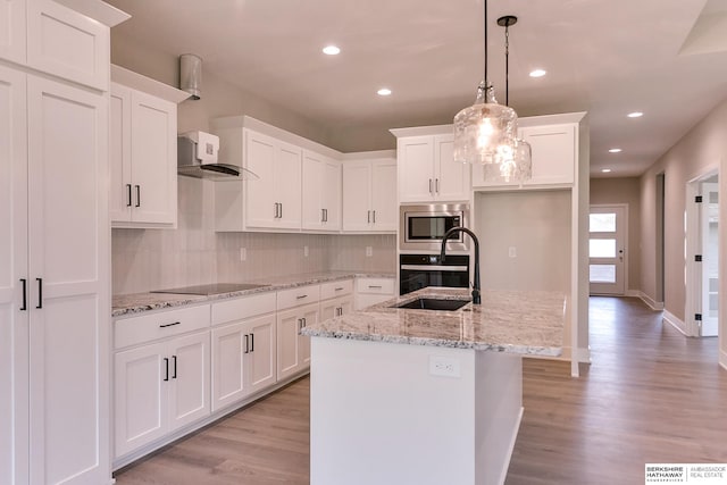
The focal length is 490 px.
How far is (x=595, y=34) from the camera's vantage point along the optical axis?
3250 millimetres

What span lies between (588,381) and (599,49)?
2.75m

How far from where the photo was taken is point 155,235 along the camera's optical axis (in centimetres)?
345

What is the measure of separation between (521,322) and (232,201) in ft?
8.65

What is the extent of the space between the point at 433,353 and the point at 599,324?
628cm

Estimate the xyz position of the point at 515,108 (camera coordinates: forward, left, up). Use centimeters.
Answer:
(510, -159, 140)

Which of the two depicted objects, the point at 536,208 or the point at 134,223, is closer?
the point at 134,223

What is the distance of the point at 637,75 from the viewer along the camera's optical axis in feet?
13.4

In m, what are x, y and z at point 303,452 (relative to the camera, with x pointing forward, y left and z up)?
(2.87, 0.35, -1.24)

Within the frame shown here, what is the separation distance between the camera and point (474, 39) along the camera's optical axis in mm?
3348

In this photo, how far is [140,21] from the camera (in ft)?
10.1

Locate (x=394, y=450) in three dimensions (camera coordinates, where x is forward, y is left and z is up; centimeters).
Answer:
(190, -12, -81)

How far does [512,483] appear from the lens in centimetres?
251

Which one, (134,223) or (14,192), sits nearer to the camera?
(14,192)

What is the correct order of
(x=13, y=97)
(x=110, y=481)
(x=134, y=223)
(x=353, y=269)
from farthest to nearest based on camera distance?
(x=353, y=269) > (x=134, y=223) > (x=110, y=481) > (x=13, y=97)

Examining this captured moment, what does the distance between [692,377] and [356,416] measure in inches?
154

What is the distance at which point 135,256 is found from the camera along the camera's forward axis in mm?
3289

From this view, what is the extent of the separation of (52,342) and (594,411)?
345 centimetres

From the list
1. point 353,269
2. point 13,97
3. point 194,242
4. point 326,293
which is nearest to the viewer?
point 13,97

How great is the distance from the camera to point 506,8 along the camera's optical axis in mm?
2883

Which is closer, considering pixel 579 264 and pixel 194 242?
pixel 194 242

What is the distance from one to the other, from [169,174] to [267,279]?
61.5 inches

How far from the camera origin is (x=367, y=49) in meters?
3.54
